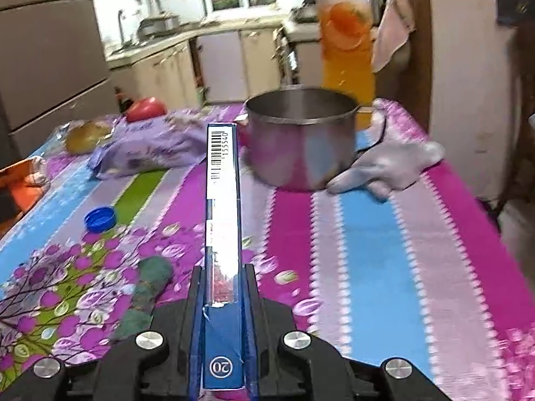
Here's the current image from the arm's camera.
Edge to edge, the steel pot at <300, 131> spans 12.8 cm.
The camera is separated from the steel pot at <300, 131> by 34.0 cm.
